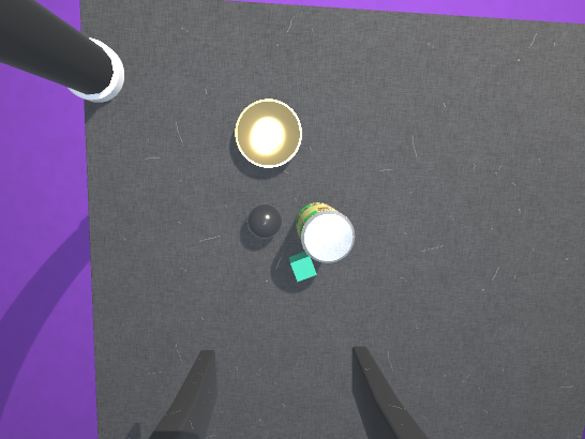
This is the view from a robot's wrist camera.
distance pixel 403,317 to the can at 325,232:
27 centimeters.
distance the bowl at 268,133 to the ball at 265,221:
15 centimeters.
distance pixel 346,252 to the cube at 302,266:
10 centimeters.
